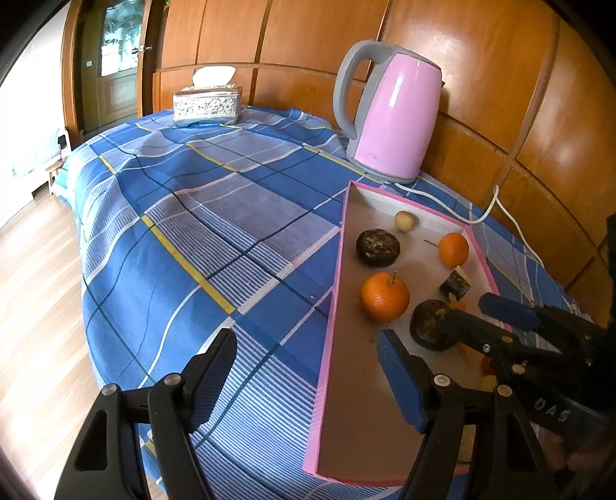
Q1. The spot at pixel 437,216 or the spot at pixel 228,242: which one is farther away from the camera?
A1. the spot at pixel 437,216

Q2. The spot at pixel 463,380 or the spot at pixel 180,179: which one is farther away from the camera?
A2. the spot at pixel 180,179

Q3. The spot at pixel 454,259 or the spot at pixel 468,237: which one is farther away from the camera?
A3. the spot at pixel 468,237

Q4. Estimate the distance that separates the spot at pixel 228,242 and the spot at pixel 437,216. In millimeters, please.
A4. 270 millimeters

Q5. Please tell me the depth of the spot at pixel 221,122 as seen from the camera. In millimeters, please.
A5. 484 millimeters

